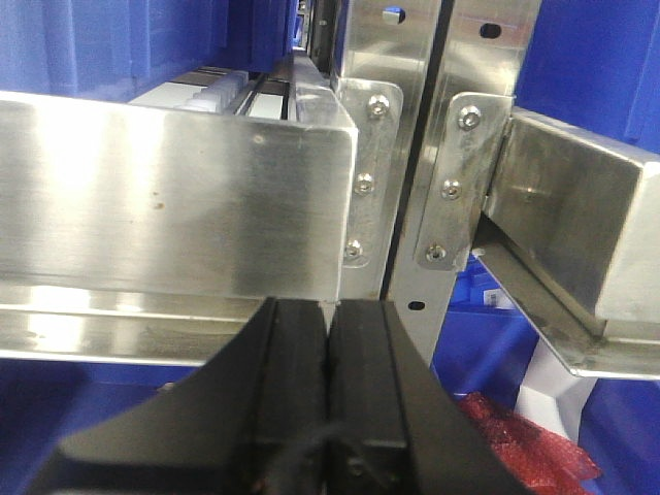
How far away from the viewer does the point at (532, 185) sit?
Approx. 29 cm
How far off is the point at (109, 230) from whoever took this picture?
Approx. 18 cm
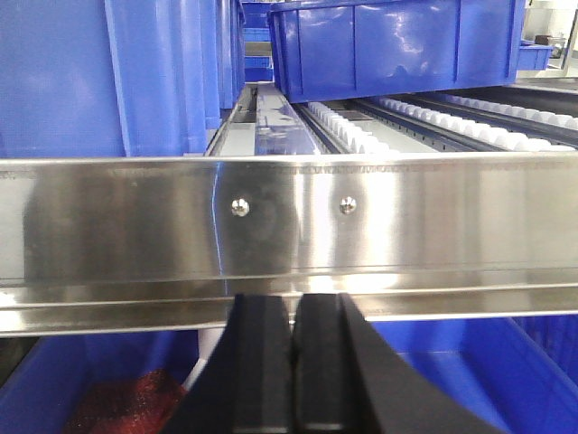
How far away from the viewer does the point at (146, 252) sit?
Approx. 24 cm
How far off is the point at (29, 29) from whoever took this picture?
Approx. 22 cm
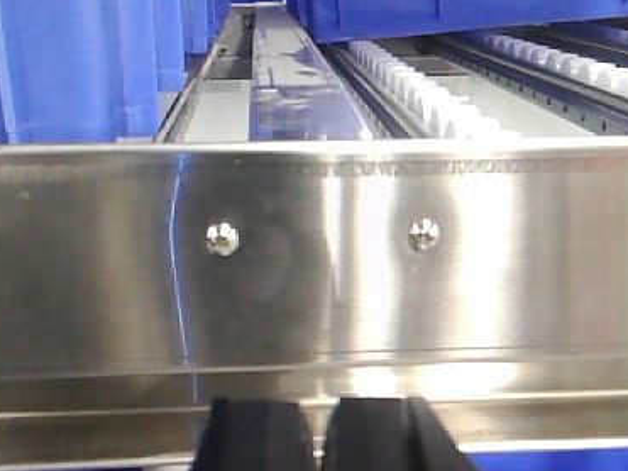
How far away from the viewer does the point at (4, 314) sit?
Approx. 24 cm
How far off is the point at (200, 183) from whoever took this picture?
Approx. 23 cm
